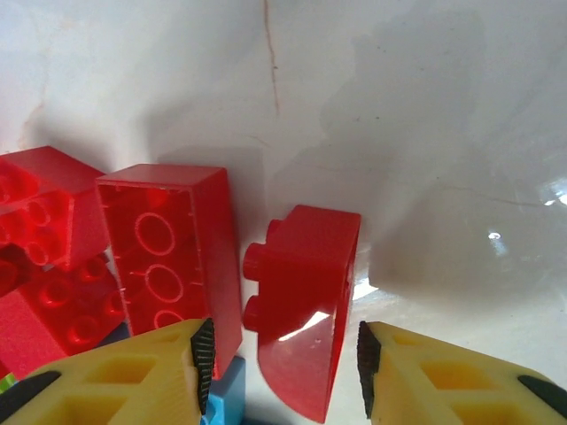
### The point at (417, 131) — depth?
87 mm.

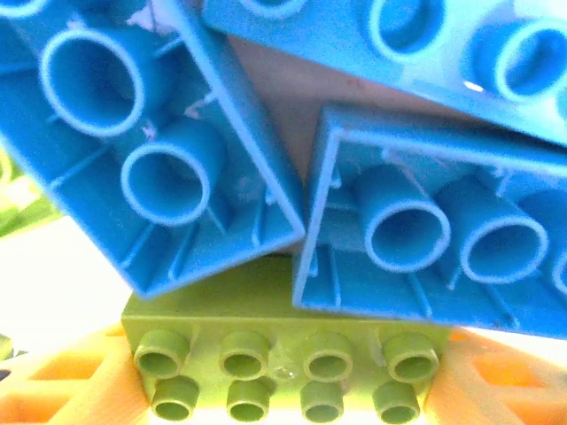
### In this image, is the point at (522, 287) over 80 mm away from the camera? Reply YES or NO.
NO.

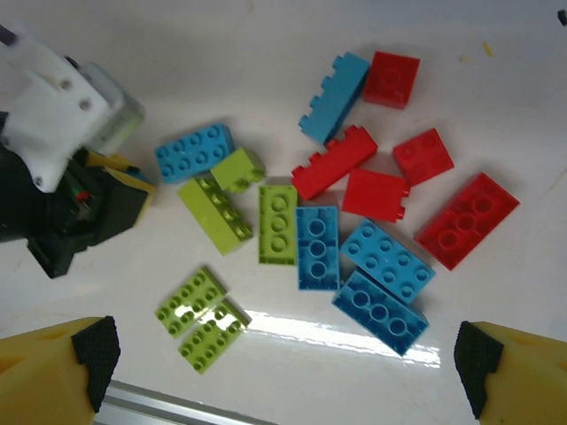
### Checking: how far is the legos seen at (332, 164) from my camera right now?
247 mm.

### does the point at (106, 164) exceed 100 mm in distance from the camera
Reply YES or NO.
YES.

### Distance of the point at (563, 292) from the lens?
244 mm.

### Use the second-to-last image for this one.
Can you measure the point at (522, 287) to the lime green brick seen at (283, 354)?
47 mm.

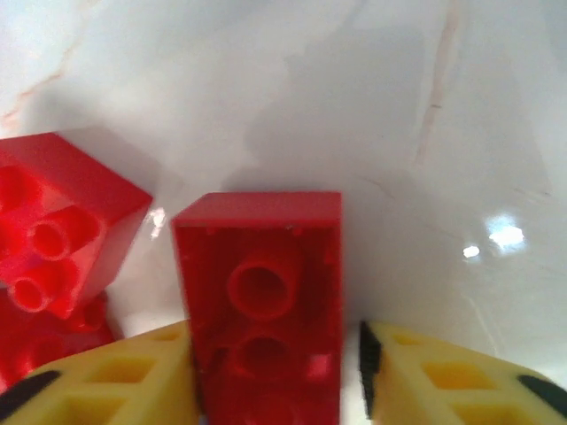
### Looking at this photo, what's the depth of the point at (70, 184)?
75 mm.

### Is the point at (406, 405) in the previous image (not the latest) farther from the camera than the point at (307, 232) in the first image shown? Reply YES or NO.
YES.

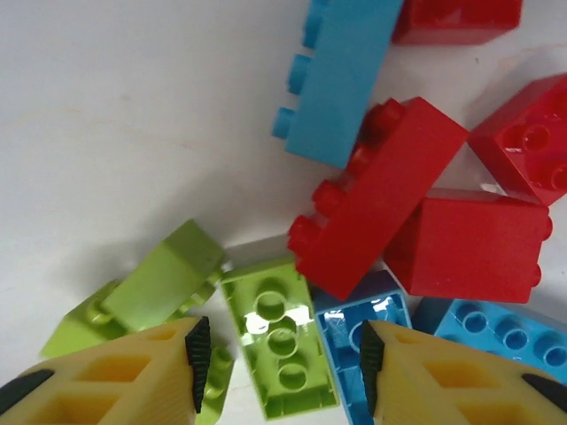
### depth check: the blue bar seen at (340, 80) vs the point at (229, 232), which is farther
The point at (229, 232).

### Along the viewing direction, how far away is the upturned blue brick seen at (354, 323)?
123 mm.

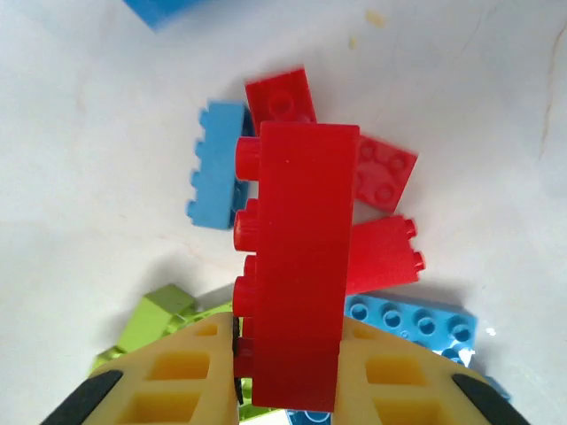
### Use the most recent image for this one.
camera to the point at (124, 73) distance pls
214 mm.

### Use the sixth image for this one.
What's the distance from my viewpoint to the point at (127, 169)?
214 mm.

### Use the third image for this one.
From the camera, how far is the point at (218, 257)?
303 mm.

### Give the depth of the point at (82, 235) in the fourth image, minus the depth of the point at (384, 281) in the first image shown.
-30 mm.

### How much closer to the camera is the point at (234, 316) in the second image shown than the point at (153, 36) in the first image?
32 mm.

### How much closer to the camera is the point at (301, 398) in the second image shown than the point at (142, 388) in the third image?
253 mm.

